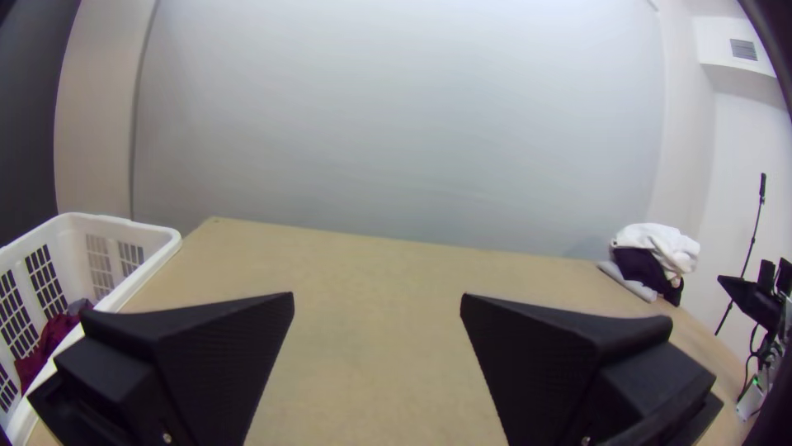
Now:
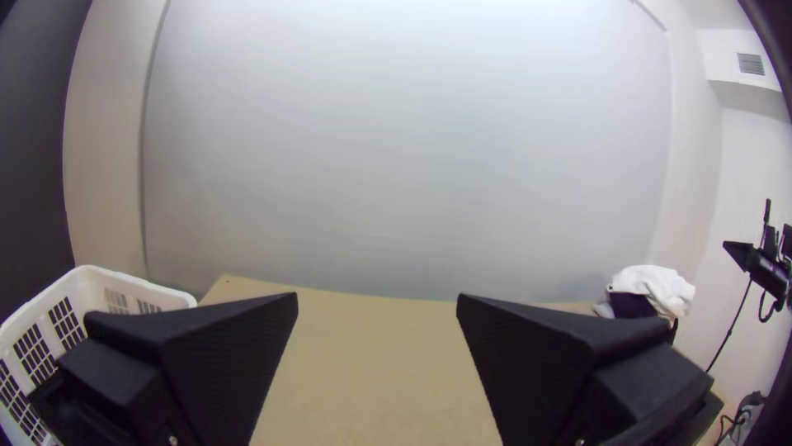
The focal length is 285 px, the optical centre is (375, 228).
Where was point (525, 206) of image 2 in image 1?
[526, 150]
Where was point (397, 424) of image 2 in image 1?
[412, 351]
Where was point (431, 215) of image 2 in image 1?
[432, 153]
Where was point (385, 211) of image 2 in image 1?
[385, 147]
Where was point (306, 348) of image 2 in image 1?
[301, 272]
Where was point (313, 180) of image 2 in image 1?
[310, 114]
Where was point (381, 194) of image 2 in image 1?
[380, 129]
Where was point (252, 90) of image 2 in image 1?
[250, 29]
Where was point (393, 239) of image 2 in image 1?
[392, 176]
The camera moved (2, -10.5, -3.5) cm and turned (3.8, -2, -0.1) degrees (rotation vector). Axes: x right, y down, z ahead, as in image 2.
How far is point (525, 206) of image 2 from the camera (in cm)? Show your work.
Match in image 1: (526, 150)
Lens distortion: too large to triangulate
Depth by eye ≈ 70.5 cm
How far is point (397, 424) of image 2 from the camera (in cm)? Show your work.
Match in image 1: (412, 351)
Lens distortion: too large to triangulate
Depth by eye ≈ 30.0 cm
